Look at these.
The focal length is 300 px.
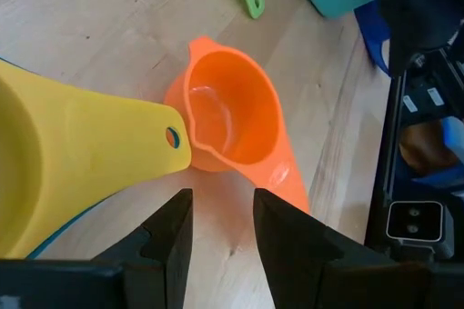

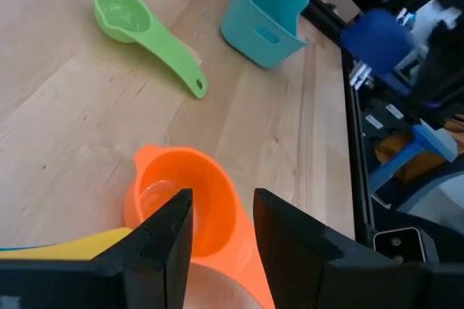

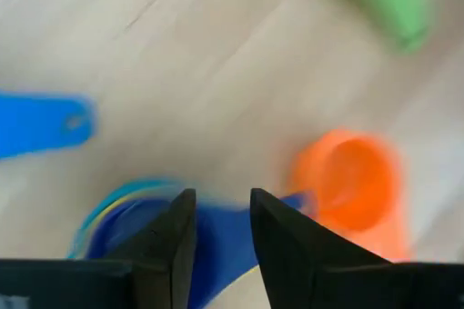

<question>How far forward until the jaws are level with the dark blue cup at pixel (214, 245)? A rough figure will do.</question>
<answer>4 cm</answer>
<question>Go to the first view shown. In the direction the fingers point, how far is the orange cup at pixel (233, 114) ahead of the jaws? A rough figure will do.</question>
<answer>10 cm</answer>
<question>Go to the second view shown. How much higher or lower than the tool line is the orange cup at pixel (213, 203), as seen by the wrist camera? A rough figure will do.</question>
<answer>5 cm down</answer>
